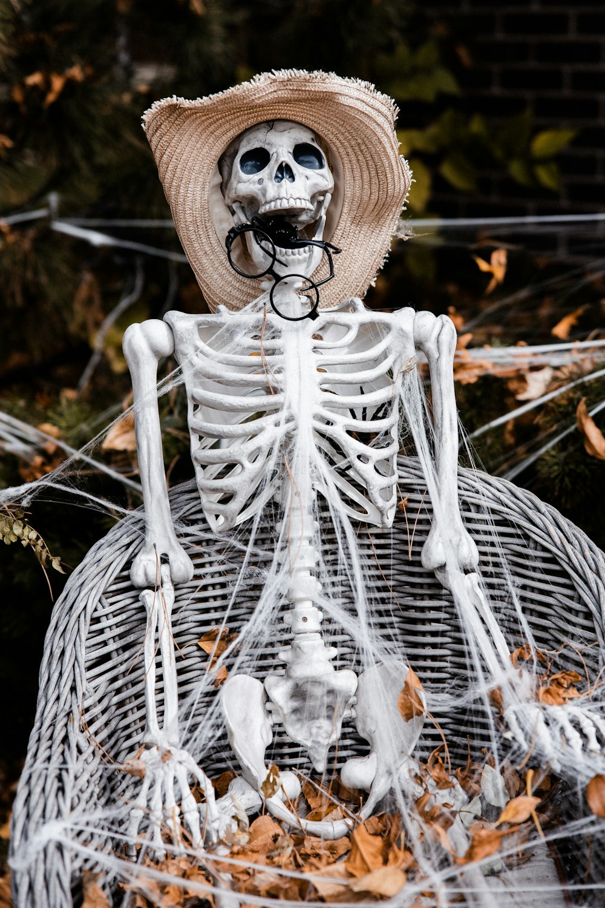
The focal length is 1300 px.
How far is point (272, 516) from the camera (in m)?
1.756
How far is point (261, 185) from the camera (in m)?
1.667
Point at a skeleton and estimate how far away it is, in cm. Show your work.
Pixel: (255, 475)
Edges: (282, 818), (299, 126)
Size in pixels = sqrt((299 - 282)**2 + (818 - 126)**2) = 692 px
Real size ~ 90.5 cm
Distance = focal length * real size / size in pixels = 1300 * 90.5 / 692 = 170.0 cm
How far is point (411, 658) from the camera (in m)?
1.766
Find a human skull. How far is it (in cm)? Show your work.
Pixel: (277, 172)
Edges: (223, 155), (331, 190)
Size in pixels = sqrt((331 - 223)**2 + (190 - 155)**2) = 114 px
Real size ~ 14.8 cm
Distance = focal length * real size / size in pixels = 1300 * 14.8 / 114 = 168.8 cm
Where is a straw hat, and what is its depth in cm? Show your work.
Pixel: (348, 161)
Edges: (158, 166), (408, 181)
Size in pixels = sqrt((408 - 158)**2 + (181 - 166)**2) = 250 px
Real size ~ 33.2 cm
Distance = focal length * real size / size in pixels = 1300 * 33.2 / 250 = 172.6 cm
